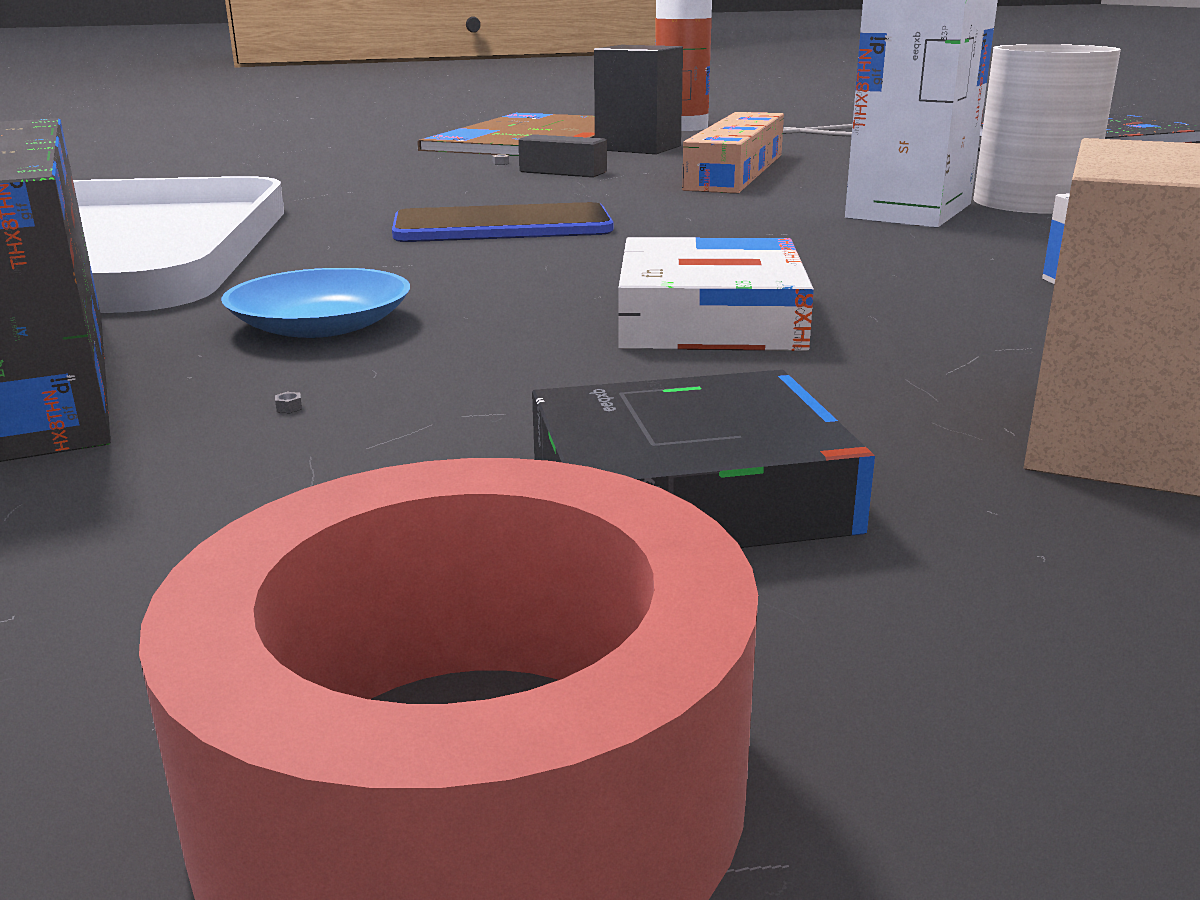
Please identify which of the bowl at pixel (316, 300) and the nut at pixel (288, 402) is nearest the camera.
The nut
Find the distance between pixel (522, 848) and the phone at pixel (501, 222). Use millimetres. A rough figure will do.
~565 mm
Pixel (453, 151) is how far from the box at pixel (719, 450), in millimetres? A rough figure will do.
~762 mm
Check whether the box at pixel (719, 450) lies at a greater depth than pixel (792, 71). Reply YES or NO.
NO
